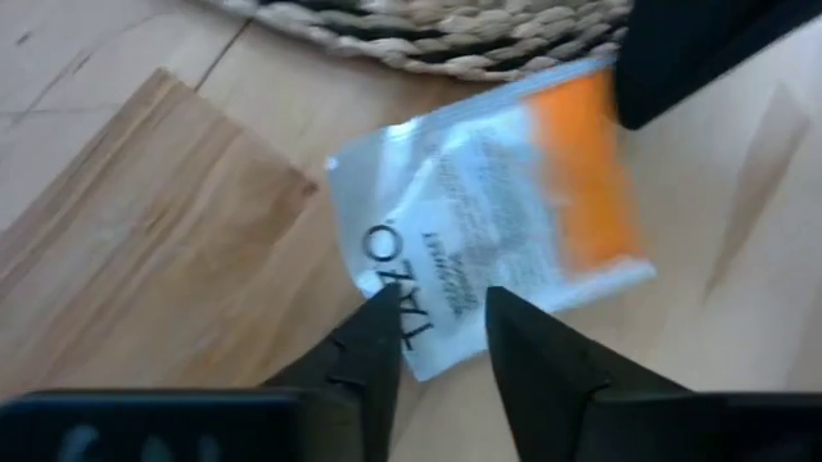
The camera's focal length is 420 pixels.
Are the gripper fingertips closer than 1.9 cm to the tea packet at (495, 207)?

no

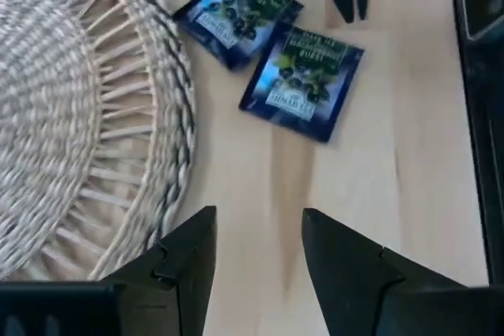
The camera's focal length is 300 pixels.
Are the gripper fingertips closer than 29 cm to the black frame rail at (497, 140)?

yes

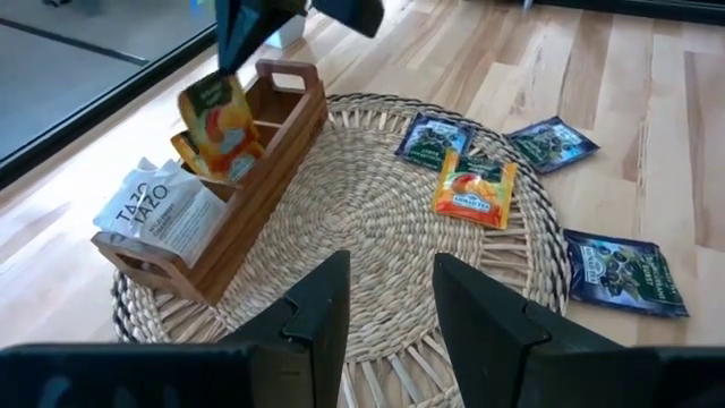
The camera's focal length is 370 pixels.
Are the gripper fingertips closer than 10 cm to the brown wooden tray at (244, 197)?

no

